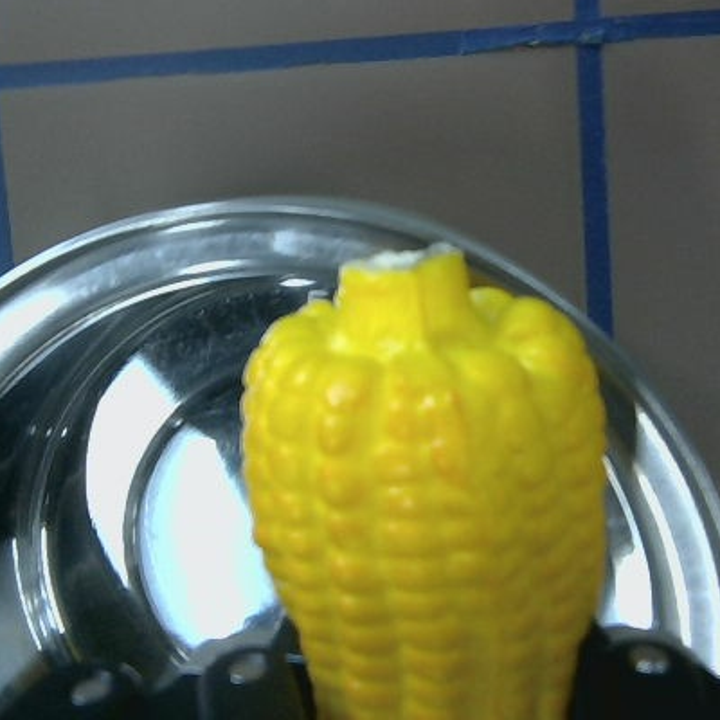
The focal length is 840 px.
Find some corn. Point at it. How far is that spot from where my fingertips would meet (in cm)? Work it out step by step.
Where the fingertips would meet: at (425, 591), depth ~ 16.0 cm
Corn: at (422, 486), depth ~ 10.0 cm
Ahead = object depth - fingertip depth = 10.0 - 16.0 = -6.0 cm
Right of the fingertips ~ -0.5 cm
Down from the fingertips ~ -3.4 cm
Distance = sqrt(ahead**2 + right**2 + down**2) = sqrt((-6.0)**2 + (-0.5)**2 + (-3.4)**2) = 6.9 cm
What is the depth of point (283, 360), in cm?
10.9
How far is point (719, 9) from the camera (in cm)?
32.6
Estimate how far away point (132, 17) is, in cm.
33.4
